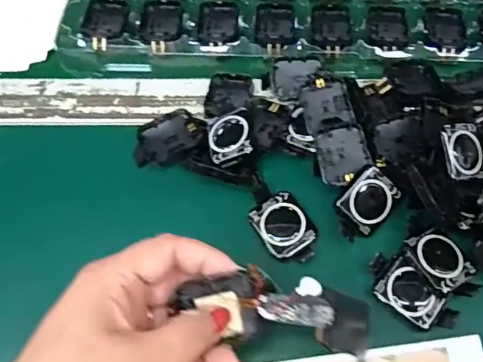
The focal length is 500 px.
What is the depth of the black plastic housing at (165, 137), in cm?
35.6
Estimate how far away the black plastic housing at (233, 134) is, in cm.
34.6
